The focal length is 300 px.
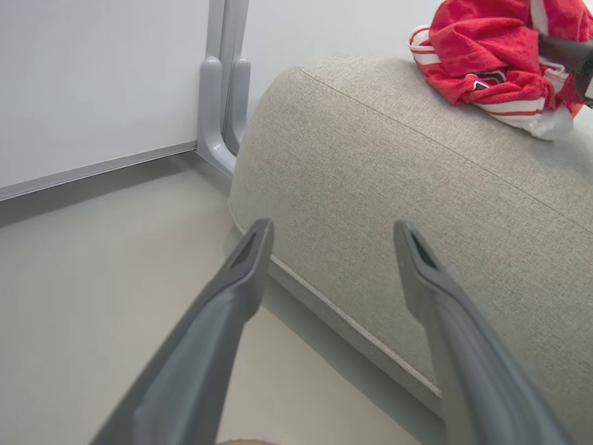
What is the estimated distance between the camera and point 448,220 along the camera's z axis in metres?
0.234

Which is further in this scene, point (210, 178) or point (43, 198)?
point (210, 178)

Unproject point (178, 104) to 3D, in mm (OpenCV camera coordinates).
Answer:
(-197, -199, 519)

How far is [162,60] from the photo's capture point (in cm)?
45.2

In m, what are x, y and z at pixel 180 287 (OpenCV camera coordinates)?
(-0.163, 0.091, 0.446)

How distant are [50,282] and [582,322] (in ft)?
1.840

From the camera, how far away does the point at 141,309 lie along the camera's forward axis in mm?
409

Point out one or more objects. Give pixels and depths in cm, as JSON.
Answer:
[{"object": "clothing", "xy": [485, 55], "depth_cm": 23.4}]

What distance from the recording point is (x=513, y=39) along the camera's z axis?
0.763 ft

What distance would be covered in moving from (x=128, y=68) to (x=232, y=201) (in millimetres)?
239

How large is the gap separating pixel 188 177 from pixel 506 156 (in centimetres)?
55.5

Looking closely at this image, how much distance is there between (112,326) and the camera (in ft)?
1.265

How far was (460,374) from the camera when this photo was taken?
0.059 metres

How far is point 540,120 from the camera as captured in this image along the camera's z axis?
0.777 feet

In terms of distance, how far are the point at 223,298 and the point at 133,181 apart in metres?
0.584

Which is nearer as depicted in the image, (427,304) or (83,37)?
(427,304)

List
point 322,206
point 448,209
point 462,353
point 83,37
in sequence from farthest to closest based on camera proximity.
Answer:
1. point 83,37
2. point 322,206
3. point 448,209
4. point 462,353

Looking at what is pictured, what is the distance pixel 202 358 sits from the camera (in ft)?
0.207
